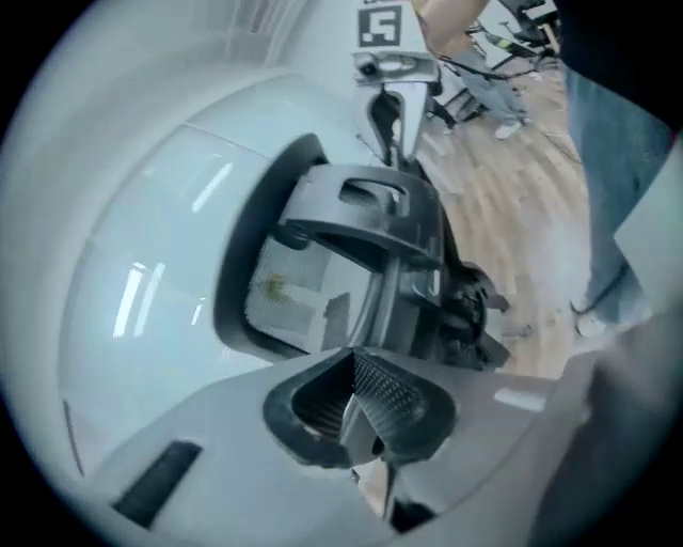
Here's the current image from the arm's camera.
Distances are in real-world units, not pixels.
Input: how far is it the point at (206, 191) to the point at (235, 196)
Output: Approx. 0.192 meters
Input: Order the point at (225, 171) and the point at (343, 308) by distance to the camera: which is closest?
Output: The point at (343, 308)
Input: What's the distance from my viewpoint to the point at (235, 196)?
Output: Approx. 0.850 meters
Input: How much distance separates the camera from the point at (215, 214)?
Output: Approx. 0.770 meters
Input: am i right that the point at (206, 191) is further from camera than the point at (248, 185)
(yes/no)
Output: No
